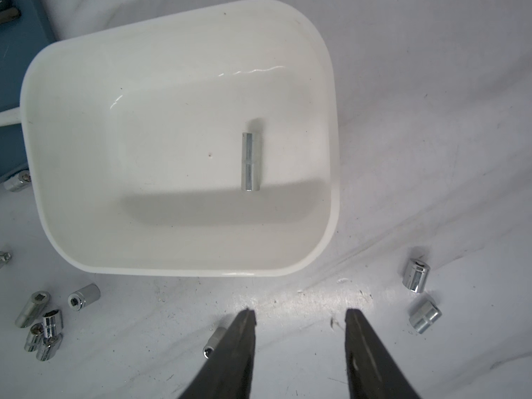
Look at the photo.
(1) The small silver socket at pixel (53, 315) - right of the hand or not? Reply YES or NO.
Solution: NO
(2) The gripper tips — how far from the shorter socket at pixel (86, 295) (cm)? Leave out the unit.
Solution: 30.1
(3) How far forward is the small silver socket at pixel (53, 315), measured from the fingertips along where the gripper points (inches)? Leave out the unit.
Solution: 4.9
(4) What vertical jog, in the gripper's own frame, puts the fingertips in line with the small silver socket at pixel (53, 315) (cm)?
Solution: 16.6 down
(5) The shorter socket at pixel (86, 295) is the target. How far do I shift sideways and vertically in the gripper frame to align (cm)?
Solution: 24.1 left; 13.2 down
